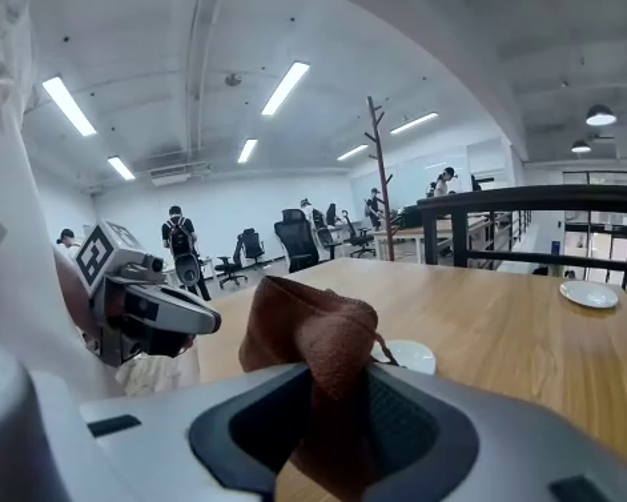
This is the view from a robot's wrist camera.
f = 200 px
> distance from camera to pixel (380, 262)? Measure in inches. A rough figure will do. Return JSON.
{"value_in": 35}
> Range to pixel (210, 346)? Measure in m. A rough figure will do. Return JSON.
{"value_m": 0.42}
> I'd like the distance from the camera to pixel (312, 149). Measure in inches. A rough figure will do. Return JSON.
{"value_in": 237}
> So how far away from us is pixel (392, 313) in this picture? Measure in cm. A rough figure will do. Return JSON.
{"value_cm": 42}
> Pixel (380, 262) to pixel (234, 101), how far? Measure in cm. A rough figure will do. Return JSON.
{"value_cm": 422}
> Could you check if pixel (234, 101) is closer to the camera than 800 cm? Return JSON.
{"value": true}
